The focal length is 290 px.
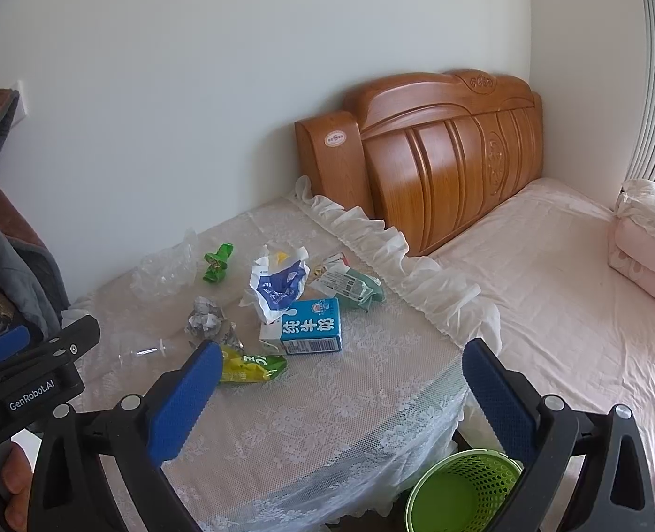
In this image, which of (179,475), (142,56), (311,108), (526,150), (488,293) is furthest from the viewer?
(526,150)

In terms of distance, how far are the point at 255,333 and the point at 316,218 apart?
0.305 metres

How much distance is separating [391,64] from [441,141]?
28.7 cm

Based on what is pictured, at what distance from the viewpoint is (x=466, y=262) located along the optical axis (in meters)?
0.894

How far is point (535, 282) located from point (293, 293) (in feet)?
2.727

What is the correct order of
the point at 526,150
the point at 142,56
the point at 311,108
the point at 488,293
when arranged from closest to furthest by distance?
the point at 142,56 < the point at 311,108 < the point at 488,293 < the point at 526,150

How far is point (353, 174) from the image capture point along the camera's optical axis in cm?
69.1

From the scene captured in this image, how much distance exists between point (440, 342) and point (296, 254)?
23.9 cm

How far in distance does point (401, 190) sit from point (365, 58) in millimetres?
400

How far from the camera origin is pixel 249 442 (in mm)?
293

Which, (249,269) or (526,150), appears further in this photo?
(526,150)

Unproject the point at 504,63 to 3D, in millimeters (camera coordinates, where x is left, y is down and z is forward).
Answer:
(-832, -968, 929)

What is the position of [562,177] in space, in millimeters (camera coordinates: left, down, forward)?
(-1390, -525, 1233)

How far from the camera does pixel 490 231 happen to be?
99.5 centimetres

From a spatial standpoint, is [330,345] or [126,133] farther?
[126,133]

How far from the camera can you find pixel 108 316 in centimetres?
48.3

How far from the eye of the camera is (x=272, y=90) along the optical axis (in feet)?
1.934

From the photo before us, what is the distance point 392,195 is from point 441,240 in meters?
0.328

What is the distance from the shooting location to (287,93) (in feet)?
2.007

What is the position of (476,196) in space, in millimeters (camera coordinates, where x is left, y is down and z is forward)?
(-556, -259, 961)

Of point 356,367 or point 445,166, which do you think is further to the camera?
point 445,166

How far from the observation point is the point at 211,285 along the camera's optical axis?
0.513m

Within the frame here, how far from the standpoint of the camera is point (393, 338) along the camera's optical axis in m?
0.382
